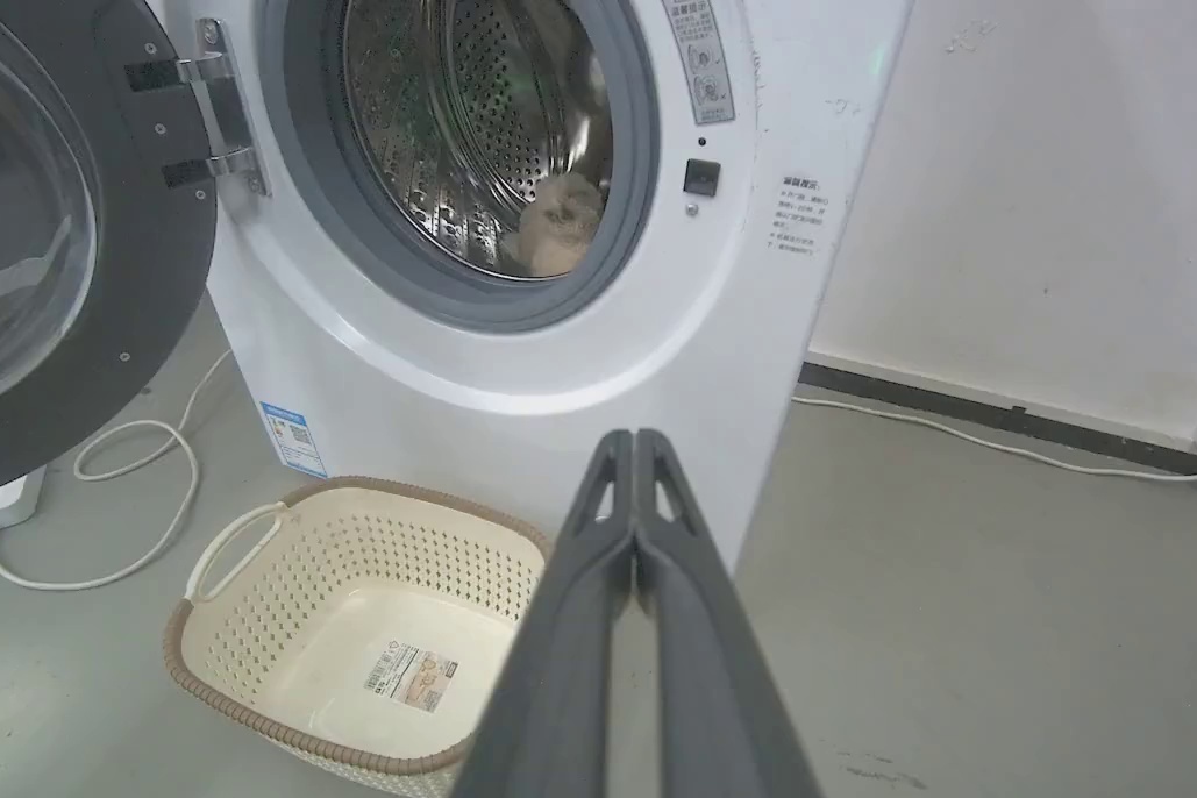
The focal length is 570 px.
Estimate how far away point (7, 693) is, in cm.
54.1
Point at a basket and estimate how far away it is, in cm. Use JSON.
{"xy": [341, 647], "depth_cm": 60.3}
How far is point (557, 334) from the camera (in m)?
0.50
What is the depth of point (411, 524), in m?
0.61
